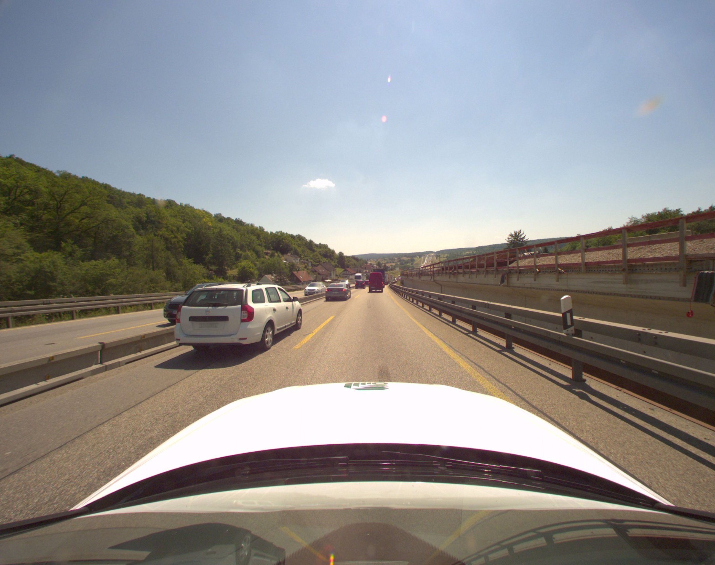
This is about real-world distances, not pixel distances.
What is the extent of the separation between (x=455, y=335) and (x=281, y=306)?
191 inches

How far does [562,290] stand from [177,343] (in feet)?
49.2

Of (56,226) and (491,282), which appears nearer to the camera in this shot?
(491,282)

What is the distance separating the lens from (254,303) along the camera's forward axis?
5590 millimetres

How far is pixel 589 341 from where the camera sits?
3.48 meters

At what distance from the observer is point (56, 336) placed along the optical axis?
782cm

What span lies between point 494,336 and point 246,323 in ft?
22.4

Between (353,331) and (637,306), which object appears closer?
(353,331)

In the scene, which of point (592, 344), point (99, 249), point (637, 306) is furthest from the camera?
point (99, 249)

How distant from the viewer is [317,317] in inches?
450

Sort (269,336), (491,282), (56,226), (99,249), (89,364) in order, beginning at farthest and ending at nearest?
(99,249), (56,226), (491,282), (269,336), (89,364)

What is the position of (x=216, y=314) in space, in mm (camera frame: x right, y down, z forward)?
(-2436, 544, 4449)

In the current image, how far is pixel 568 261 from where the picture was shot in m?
14.4

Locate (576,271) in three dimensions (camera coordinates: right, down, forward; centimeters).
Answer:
(941, -41, 1174)

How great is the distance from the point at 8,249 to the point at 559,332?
63.2 metres

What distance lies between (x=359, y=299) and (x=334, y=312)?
10161 mm

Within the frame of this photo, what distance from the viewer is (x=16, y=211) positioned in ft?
155

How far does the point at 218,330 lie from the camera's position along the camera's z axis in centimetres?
478

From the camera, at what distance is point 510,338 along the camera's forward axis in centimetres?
611

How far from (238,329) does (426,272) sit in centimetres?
3988

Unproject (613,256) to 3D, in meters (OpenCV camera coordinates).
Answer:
(11.15, -1.08, 11.91)

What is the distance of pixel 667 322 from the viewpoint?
9247 mm

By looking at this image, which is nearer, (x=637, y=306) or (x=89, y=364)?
(x=89, y=364)
